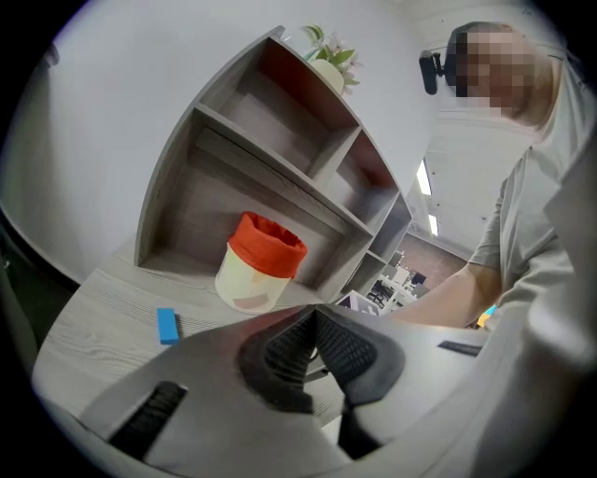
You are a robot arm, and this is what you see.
Prompt: For this image, is the surface at (274, 137) less than 0.16 meters away from the camera?
Response: no

Prompt: When you look at this picture and think about how far things are from the camera, which would you say is nearer, the surface at (214, 266) or the container at (252, 280)?
Response: the container at (252, 280)

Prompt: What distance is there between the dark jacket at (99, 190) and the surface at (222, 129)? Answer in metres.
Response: not in view

